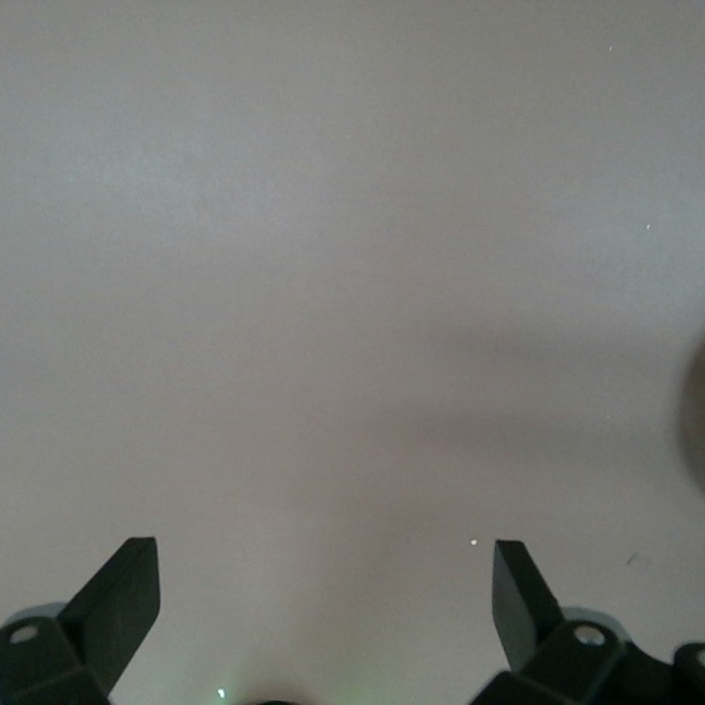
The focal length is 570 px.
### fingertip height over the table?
0.454 m

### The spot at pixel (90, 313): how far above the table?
0.000 m

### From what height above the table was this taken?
0.603 m

